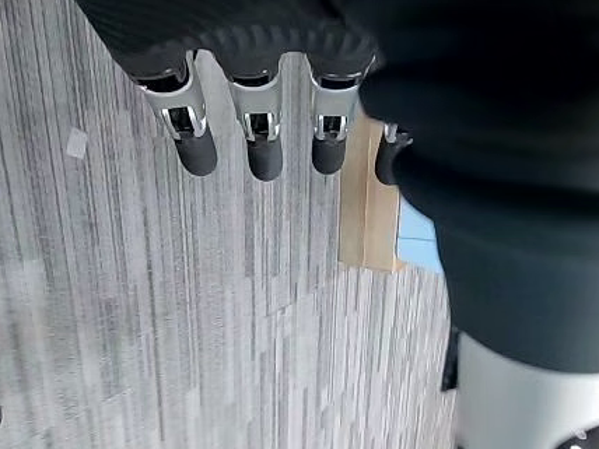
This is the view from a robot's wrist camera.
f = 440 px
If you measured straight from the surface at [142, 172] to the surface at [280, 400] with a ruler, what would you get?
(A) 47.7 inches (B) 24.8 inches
(B) 24.8 inches
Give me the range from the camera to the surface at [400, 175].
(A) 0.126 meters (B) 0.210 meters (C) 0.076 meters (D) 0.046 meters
(C) 0.076 meters
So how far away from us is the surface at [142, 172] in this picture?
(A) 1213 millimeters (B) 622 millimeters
(B) 622 millimeters
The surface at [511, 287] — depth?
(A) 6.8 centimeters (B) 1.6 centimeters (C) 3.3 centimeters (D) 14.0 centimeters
(A) 6.8 centimeters
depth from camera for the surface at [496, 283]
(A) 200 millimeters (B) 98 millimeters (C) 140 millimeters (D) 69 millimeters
(D) 69 millimeters
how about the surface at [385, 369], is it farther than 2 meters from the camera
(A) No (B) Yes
(A) No
